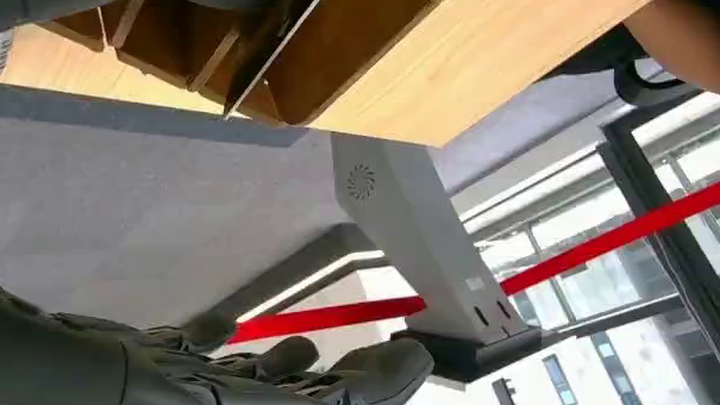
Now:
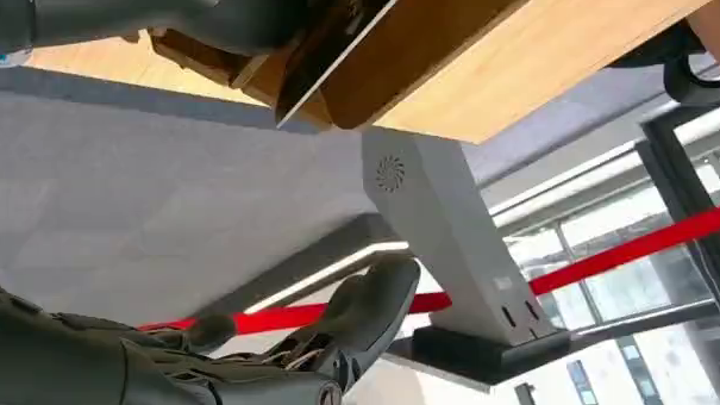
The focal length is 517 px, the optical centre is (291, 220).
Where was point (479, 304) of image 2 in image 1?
[452, 305]
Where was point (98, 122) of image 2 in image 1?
[69, 141]
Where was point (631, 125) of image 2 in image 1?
[592, 128]
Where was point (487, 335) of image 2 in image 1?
[460, 335]
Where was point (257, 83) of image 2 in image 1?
[211, 84]
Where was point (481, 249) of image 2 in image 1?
[452, 253]
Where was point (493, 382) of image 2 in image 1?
[469, 380]
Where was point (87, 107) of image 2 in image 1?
[58, 127]
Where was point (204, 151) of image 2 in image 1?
[177, 167]
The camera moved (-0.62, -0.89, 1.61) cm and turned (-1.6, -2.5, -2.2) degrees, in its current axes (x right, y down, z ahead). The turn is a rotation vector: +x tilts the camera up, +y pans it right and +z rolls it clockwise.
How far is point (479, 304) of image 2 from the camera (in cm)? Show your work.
Match in image 1: (452, 305)
Lens distortion: small
Without the rotation = (452, 305) rotated by (1.6, 2.5, 2.2) degrees = (473, 298)
Disparity in x = 473 - 479 = -6 px, too small to triangulate
Depth ≈ 105.1 cm
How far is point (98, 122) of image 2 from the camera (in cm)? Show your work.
Match in image 1: (69, 141)
Lens distortion: small
Without the rotation = (69, 141) rotated by (1.6, 2.5, 2.2) degrees = (98, 120)
Disparity in y = 120 - 122 = -2 px, too small to triangulate
Depth ≈ 174.7 cm
